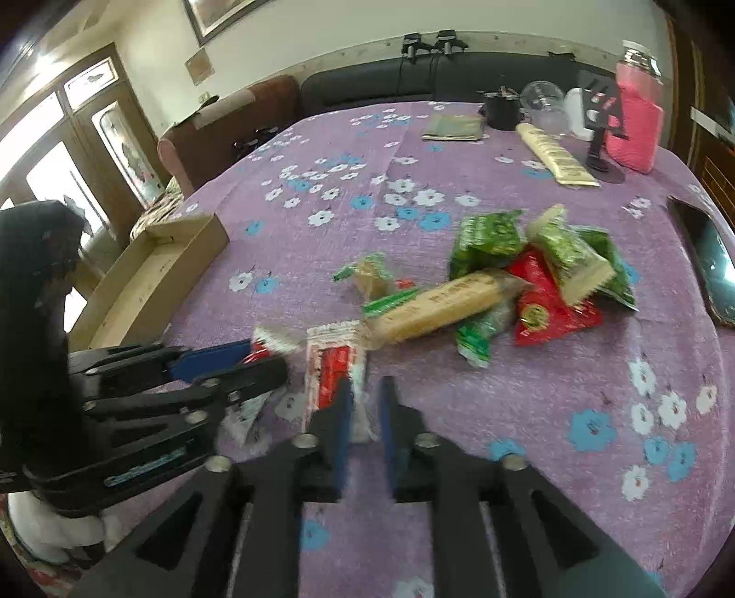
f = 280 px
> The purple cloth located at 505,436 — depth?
4.3 in
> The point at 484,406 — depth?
4.8 in
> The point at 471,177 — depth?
9.5 in
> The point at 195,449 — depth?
2.9 in
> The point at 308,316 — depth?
7.2 in
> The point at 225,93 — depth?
61.5 in
